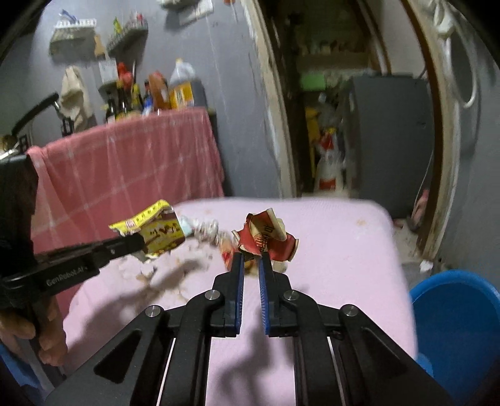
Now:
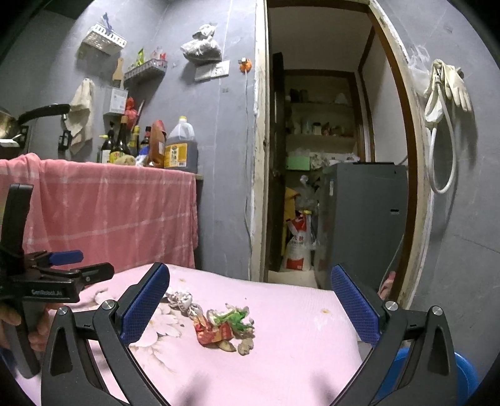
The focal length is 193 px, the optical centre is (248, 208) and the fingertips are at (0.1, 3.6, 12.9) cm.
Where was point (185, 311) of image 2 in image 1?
[212, 241]
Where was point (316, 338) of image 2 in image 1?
[355, 249]
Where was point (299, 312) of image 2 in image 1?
[334, 223]
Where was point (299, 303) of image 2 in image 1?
[333, 214]
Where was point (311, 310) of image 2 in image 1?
[345, 221]
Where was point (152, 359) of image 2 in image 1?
[178, 300]
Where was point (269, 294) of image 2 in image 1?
[300, 208]
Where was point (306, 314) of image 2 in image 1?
[341, 225]
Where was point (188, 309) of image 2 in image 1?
[215, 238]
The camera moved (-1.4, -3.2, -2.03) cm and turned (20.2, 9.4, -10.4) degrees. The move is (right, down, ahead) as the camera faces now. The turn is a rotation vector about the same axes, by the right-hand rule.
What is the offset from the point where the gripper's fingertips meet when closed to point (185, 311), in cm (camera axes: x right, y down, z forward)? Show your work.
In image 1: (212, 241)
Lens distortion: too large to triangulate
Depth: about 25.8 cm
Right of the camera: about -9.8 cm
Down from the camera: about 16.0 cm
From the fingertips = (right, down, depth) - fingertips = (-9.8, 16.0, 25.8) - (0.1, 3.6, 12.9) = (-9.9, 12.4, 12.9) cm
Between the fingers? no
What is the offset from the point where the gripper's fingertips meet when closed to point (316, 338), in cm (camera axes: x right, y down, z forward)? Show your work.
In image 1: (355, 249)
Lens distortion: too large to triangulate
Depth: about 19.6 cm
Right of the camera: about 8.9 cm
Down from the camera: about 16.8 cm
From the fingertips = (right, down, depth) - fingertips = (8.9, 16.8, 19.6) - (0.1, 3.6, 12.9) = (8.8, 13.2, 6.7) cm
Between the fingers? no
